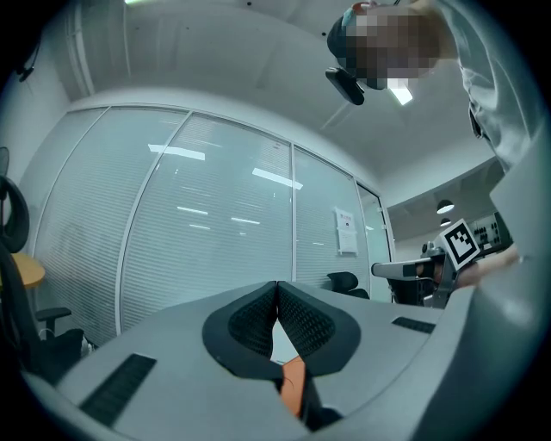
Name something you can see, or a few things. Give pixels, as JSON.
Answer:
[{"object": "orange box", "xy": [293, 384]}]

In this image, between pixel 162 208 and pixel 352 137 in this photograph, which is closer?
pixel 162 208

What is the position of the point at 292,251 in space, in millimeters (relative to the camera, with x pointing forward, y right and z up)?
(1004, 123, -251)

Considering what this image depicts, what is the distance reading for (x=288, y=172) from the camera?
1262mm

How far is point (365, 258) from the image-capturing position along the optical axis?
145.0 cm

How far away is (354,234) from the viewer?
4.772 ft

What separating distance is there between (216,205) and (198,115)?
3.472 feet

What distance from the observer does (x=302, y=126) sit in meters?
1.75

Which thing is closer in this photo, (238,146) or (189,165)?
(189,165)

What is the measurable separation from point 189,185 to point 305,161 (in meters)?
1.23

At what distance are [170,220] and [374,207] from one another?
296.9 centimetres

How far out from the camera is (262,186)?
1.07m

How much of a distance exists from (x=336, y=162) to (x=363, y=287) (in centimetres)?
179.3

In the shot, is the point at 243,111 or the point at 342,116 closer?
the point at 243,111

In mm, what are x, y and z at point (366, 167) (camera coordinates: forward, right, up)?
(2433, 1982, 1150)

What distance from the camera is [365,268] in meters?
1.40

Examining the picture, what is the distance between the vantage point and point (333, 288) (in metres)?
0.89

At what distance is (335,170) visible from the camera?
1.71 m
